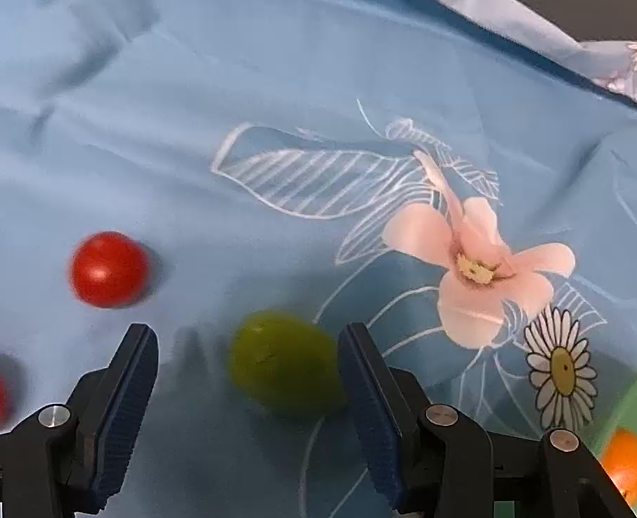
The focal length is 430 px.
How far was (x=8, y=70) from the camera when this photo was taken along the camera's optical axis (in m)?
0.163

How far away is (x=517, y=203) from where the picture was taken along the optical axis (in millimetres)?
241

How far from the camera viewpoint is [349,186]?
0.608ft

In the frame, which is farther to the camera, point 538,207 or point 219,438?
point 538,207

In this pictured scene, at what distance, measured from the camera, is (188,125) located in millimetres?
173

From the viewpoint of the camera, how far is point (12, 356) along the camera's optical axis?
127 mm

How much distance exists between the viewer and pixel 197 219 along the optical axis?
174mm

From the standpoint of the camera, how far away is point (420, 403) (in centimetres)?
8.9

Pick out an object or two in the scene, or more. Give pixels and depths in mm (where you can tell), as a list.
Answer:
- orange fruit (626, 464)
- green fruit (284, 362): 134 mm

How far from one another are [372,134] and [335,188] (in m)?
0.076

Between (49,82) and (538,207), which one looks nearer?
(49,82)

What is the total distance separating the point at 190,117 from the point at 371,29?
233 mm

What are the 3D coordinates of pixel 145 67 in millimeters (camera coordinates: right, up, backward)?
(-95, 107, -212)

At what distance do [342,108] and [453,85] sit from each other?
11.1cm

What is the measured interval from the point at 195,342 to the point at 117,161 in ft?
0.277

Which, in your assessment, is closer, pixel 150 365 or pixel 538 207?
pixel 150 365

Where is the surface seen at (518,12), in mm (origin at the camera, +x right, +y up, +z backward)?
(209, 233, -346)

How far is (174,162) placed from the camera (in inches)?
6.77
